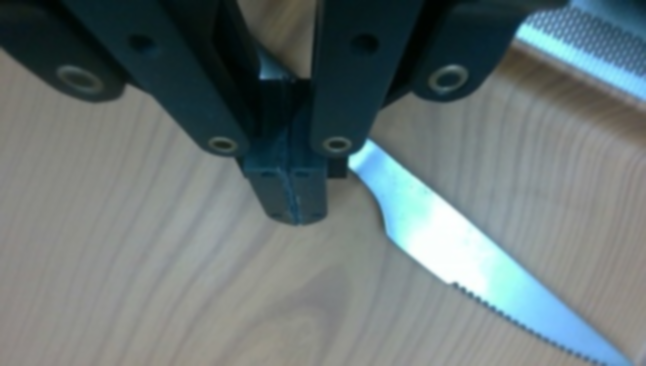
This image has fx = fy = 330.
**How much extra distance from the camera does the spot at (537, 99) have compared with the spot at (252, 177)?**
approx. 1.0 inches

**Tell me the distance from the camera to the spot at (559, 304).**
approx. 4.5 inches

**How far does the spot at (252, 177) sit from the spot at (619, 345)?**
approx. 5.5 inches

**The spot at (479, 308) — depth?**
approx. 4.5 inches

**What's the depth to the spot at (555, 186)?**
approx. 4.3 inches

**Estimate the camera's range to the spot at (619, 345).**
approx. 4.6 inches

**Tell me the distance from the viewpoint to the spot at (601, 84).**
approx. 3.9 inches

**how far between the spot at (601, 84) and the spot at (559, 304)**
approx. 2.9 inches

